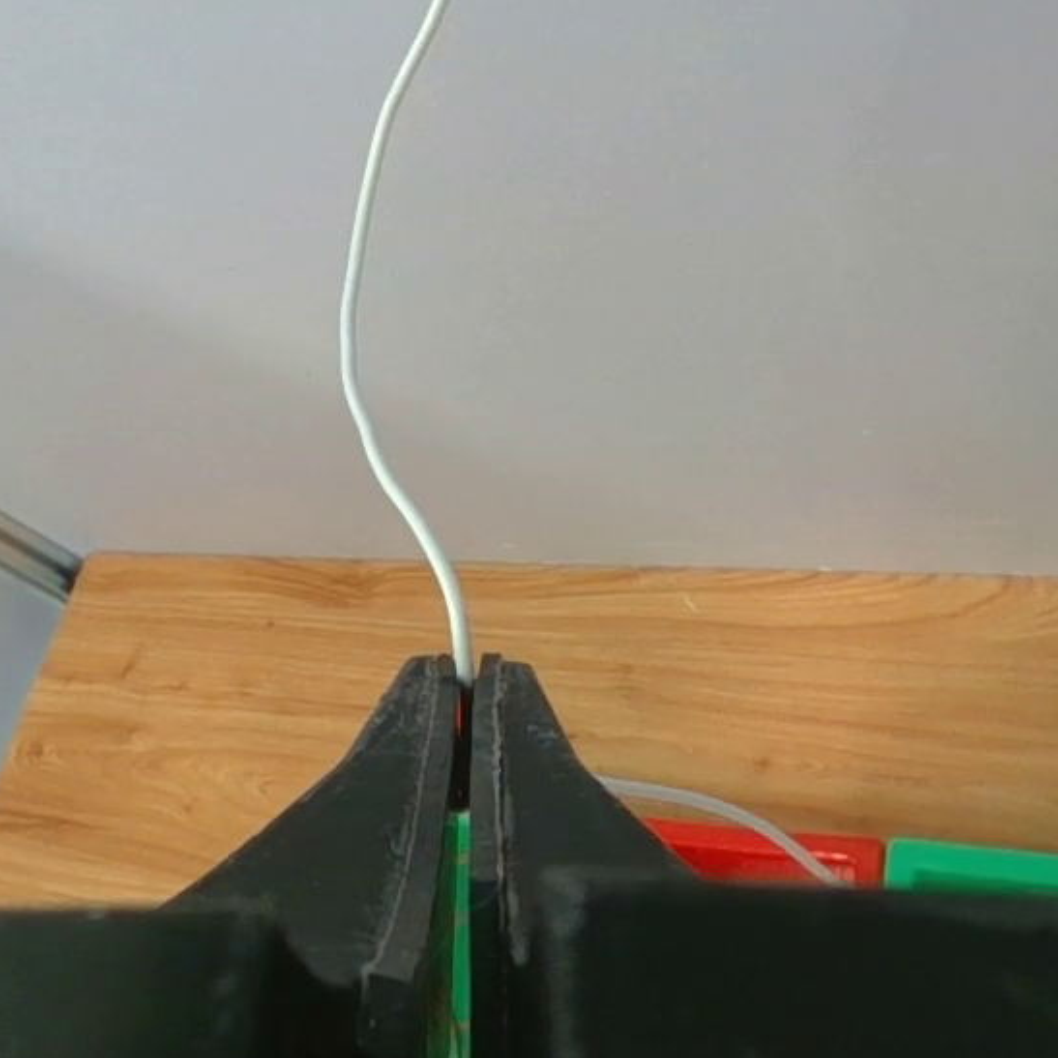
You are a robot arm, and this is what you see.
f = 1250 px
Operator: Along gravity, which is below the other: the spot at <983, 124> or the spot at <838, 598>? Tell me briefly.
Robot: The spot at <838, 598> is lower.
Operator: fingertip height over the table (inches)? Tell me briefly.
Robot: The drop is 16.3 in.
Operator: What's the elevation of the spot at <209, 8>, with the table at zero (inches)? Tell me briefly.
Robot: Its height is 14.8 in.
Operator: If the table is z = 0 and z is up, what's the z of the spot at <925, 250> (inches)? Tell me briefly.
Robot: Its height is 9.0 in.
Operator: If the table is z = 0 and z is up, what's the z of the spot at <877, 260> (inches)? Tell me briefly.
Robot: It's 8.9 in up.
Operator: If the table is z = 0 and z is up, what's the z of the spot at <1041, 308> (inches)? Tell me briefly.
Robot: Its height is 7.6 in.
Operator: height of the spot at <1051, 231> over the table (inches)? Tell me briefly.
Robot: It's 9.1 in up.
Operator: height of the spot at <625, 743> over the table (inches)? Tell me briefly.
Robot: Its height is 0.0 in.
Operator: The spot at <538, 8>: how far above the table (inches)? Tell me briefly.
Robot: Its height is 13.6 in.
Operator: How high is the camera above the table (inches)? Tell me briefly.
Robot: The camera is at 20.8 in.
